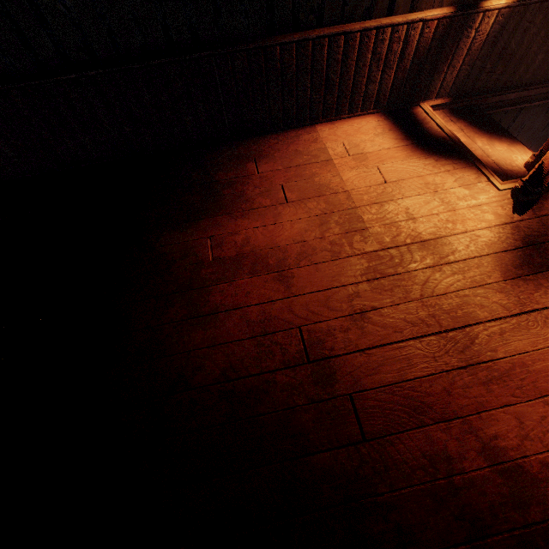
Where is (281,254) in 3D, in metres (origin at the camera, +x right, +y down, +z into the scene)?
(0.06, -0.17, 2.28)

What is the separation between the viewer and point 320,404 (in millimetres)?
1678

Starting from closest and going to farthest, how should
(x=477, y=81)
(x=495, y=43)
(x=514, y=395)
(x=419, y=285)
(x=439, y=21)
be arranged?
1. (x=514, y=395)
2. (x=419, y=285)
3. (x=439, y=21)
4. (x=495, y=43)
5. (x=477, y=81)

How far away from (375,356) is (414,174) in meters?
1.88

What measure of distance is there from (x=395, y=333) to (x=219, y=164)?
2.39 metres

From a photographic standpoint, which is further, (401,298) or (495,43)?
(495,43)

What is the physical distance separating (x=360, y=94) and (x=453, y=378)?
2.97m

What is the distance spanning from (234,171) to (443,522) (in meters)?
3.02

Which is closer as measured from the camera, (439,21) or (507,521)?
(507,521)

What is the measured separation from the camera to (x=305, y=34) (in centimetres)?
250

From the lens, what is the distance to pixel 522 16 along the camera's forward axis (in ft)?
8.95

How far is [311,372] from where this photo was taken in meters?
1.78

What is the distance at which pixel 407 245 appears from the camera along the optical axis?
2.25 meters

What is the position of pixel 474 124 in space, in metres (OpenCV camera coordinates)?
(2.30, -1.72, 3.15)

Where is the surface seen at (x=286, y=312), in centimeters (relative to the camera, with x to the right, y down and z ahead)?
(8, 28, 201)

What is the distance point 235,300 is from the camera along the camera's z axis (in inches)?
82.0

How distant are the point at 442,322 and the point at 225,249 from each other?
5.66ft

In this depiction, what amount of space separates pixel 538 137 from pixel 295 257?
4.70 meters

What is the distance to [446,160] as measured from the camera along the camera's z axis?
2752 mm

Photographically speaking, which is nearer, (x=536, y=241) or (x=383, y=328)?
(x=383, y=328)

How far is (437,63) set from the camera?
2.93m

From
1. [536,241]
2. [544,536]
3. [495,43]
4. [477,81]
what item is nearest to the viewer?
[544,536]

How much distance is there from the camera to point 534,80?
3324mm
